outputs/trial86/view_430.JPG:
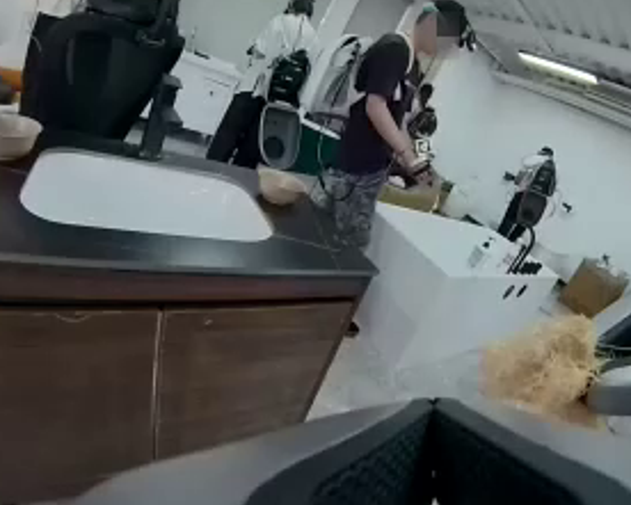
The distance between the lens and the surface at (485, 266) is 1.61 m.
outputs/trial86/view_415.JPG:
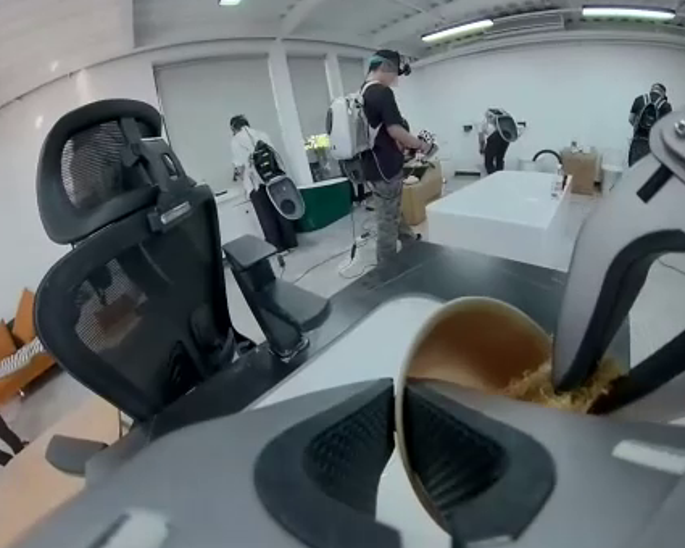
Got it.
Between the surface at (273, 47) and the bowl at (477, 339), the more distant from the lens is the surface at (273, 47).
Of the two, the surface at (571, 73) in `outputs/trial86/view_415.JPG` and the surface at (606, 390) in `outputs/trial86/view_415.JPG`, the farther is the surface at (571, 73) in `outputs/trial86/view_415.JPG`.
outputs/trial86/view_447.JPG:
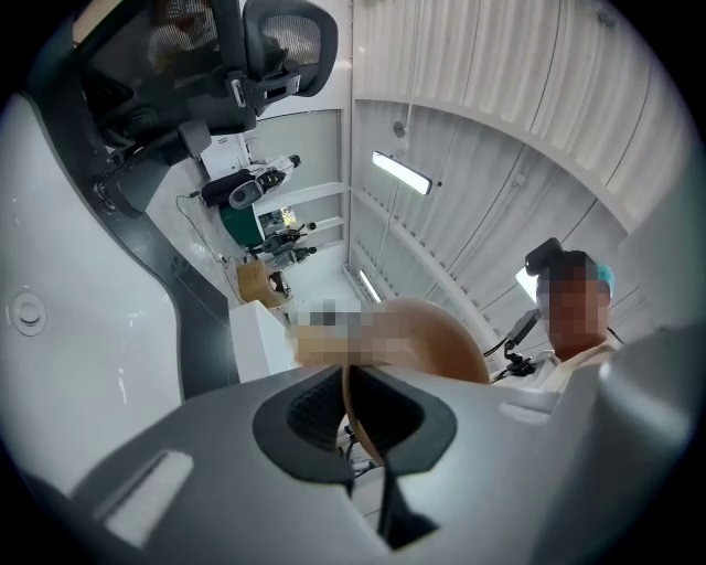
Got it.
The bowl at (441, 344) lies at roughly 0.13 m from the camera.
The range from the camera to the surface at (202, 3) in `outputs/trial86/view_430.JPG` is 3.14 m.
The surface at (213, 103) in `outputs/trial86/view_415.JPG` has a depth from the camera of 2.69 m.
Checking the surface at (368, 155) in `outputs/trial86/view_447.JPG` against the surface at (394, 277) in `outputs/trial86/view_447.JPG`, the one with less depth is the surface at (368, 155) in `outputs/trial86/view_447.JPG`.
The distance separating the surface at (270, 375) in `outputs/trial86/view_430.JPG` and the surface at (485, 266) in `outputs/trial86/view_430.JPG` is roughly 1.30 m.
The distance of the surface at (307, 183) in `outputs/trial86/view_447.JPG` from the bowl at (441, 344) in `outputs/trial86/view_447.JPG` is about 3.91 m.
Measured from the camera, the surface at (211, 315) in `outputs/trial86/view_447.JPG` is 0.33 m away.
